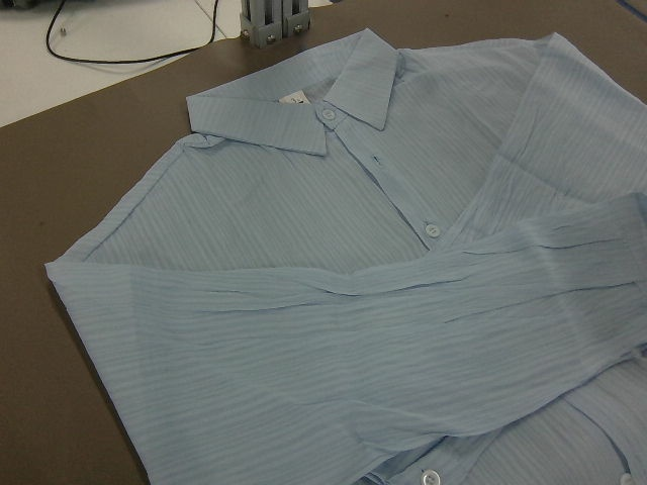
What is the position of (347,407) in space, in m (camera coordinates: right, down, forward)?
(0.015, 0.106, 0.306)

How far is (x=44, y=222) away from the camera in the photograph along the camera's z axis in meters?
0.37

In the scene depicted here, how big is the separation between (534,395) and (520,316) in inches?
2.23

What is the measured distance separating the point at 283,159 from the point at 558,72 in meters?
0.31

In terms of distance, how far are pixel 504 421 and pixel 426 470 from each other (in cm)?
6.2

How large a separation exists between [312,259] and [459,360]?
0.13 metres

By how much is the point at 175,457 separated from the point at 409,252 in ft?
0.72

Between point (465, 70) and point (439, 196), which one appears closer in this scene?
point (439, 196)

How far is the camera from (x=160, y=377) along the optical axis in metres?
0.32

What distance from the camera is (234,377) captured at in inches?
12.53

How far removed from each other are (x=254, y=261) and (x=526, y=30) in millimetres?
410

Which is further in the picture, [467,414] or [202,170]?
[202,170]

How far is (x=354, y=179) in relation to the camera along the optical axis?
1.337 feet

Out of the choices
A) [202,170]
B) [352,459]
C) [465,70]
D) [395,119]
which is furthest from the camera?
[465,70]

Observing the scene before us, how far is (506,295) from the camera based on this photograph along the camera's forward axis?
1.161ft

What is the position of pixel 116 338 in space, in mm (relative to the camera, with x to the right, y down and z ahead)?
(-143, 65, 325)

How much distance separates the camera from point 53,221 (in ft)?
1.21

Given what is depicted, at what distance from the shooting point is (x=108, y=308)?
0.34 meters

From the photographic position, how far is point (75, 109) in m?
0.43

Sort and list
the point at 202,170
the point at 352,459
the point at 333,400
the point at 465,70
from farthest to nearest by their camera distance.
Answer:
the point at 465,70 > the point at 202,170 > the point at 333,400 > the point at 352,459

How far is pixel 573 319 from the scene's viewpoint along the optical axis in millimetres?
349

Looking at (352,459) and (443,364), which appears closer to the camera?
(352,459)

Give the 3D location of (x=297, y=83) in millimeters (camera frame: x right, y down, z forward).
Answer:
(-26, -158, 459)
